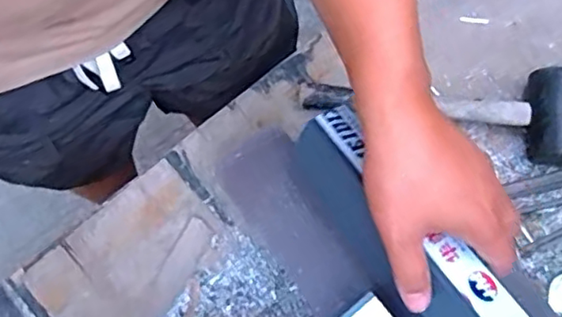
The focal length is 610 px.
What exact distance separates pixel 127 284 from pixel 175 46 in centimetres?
25.8

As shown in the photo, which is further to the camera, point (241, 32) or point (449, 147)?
point (241, 32)

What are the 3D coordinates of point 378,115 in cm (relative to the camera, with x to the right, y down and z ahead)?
(6.4, -2.9, 39.5)

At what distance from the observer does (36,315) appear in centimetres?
64.7

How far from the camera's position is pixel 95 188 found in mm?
1109

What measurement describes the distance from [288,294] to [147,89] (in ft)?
1.00

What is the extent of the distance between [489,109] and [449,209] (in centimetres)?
27.5

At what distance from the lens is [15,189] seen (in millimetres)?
1423

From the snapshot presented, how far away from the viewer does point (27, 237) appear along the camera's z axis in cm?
138.3

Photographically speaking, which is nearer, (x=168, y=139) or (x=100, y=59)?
(x=100, y=59)

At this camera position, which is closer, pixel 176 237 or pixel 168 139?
pixel 176 237

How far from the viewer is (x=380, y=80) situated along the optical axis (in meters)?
0.39

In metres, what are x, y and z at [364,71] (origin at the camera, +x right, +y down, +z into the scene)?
(0.055, -0.057, 0.392)

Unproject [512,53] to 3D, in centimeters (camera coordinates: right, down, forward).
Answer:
(26.8, -12.1, 67.5)

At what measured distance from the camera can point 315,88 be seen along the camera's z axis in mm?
655

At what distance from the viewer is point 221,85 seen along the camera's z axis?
30.12 inches

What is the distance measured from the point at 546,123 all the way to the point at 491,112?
59 millimetres

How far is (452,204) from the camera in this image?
40.6 cm

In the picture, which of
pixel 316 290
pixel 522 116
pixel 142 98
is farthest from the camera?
pixel 142 98

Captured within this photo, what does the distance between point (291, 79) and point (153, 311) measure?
0.28 metres

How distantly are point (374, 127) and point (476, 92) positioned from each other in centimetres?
31.6

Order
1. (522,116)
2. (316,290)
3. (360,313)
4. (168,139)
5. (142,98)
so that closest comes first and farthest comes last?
(360,313), (316,290), (522,116), (142,98), (168,139)

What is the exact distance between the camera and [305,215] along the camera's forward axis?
22.68 inches
